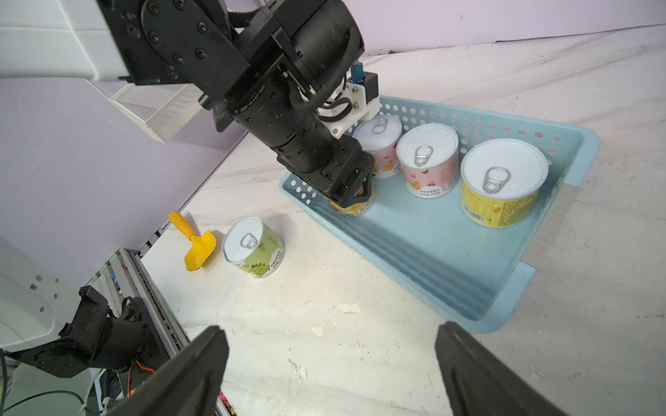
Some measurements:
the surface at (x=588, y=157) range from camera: 20 centimetres
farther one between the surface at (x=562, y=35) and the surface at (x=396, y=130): the surface at (x=562, y=35)
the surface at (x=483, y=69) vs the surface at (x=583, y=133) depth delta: 21 centimetres
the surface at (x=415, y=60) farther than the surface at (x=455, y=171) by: 22 centimetres
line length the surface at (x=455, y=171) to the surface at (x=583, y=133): 12 centimetres
